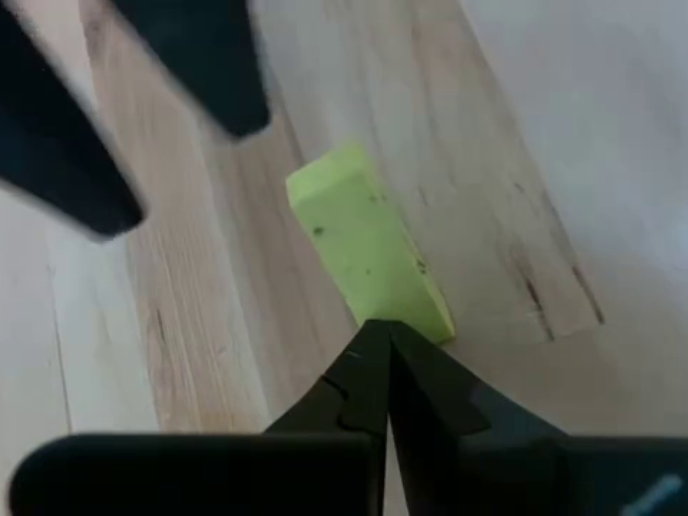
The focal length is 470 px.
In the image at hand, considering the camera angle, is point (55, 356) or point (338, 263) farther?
point (55, 356)

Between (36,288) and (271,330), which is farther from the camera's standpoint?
(36,288)

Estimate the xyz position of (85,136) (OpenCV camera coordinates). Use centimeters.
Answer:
(-3.5, -1.6, 6.3)

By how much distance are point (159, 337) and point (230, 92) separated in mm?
96

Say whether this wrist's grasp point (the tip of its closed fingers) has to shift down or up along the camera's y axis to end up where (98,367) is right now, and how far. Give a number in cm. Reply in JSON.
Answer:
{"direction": "down", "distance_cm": 2.1}

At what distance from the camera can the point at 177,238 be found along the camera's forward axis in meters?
0.157

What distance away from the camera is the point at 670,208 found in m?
0.096

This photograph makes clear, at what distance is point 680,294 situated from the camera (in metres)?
0.094

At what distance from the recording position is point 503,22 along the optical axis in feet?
0.379

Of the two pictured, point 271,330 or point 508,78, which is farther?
point 271,330

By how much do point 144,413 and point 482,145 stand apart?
0.444 feet

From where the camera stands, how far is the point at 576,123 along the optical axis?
106 millimetres

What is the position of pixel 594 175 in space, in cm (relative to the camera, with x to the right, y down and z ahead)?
(5.5, -1.8, 10.3)

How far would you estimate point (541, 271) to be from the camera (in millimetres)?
106

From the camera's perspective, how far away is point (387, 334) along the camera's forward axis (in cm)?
9.5

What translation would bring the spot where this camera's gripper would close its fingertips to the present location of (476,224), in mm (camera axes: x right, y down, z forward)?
(22, -27, 4)

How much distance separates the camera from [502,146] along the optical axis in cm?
11.2

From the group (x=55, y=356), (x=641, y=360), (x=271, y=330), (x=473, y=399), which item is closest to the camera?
(x=473, y=399)

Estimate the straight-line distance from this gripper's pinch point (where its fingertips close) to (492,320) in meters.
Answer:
0.025

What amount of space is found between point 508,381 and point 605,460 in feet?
0.246

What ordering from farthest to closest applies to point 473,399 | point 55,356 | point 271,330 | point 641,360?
point 55,356 → point 271,330 → point 641,360 → point 473,399

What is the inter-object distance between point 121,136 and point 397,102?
0.111 m

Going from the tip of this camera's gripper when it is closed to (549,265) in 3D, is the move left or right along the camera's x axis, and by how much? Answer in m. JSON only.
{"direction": "right", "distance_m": 0.036}

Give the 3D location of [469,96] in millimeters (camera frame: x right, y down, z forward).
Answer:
(32, -41, 117)

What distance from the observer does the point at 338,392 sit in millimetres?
70

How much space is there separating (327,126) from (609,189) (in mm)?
75

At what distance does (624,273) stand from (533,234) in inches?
0.78
